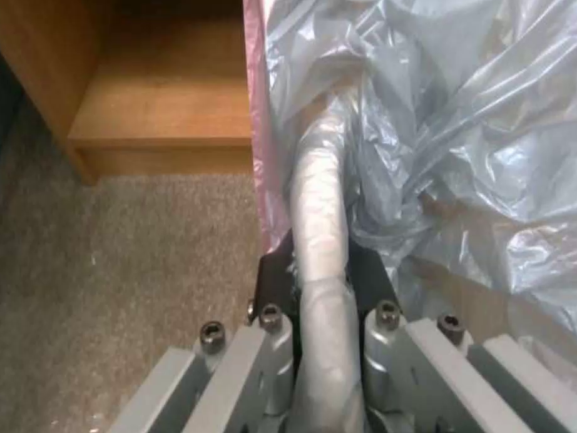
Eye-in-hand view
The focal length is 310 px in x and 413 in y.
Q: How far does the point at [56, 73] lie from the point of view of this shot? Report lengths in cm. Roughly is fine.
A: 36 cm
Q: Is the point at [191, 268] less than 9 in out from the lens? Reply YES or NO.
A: NO
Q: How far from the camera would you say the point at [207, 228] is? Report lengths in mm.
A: 417 mm
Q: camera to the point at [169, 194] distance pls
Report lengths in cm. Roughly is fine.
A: 43 cm
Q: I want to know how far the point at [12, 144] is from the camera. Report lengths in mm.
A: 452 mm
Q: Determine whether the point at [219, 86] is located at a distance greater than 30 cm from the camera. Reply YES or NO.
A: YES
